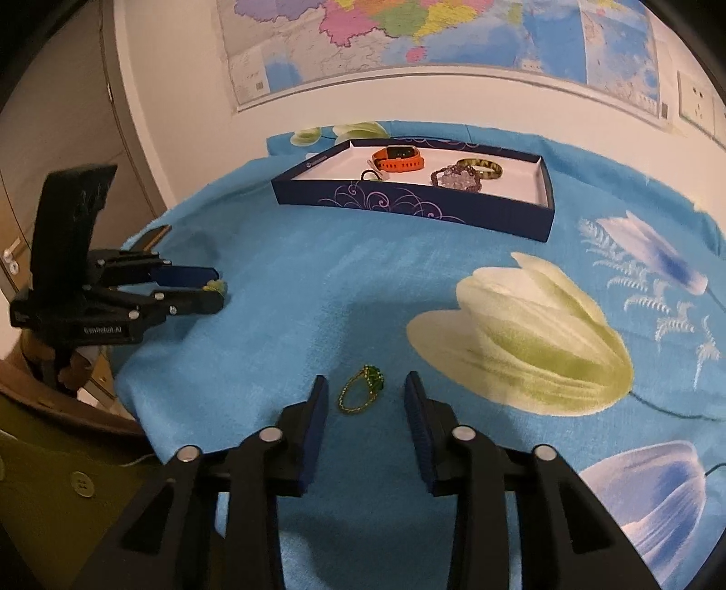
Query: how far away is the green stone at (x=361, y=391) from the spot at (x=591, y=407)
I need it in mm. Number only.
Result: 117
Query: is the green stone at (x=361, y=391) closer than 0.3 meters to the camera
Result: Yes
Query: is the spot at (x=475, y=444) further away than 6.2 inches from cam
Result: No
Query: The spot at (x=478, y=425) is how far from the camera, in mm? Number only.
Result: 108
